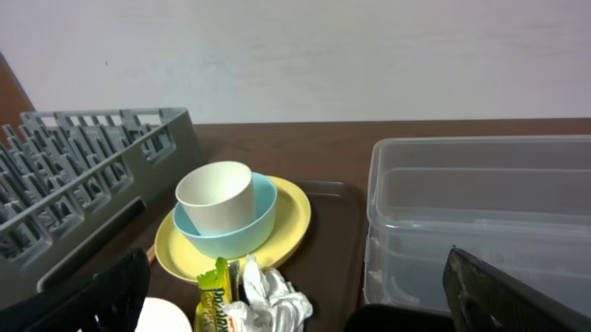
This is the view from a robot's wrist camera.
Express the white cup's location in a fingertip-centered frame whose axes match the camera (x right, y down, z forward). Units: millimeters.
(-83, -4, 226)

